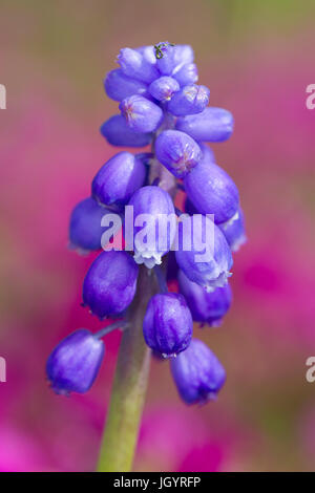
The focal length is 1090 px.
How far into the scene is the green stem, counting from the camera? about 86 mm
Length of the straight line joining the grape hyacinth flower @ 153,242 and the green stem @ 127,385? about 15 mm
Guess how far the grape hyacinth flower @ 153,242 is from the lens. about 77 mm
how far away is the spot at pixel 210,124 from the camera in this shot about 83 mm
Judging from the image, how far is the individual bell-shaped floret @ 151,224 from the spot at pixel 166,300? about 6 mm
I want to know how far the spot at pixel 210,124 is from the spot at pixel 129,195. about 8 mm
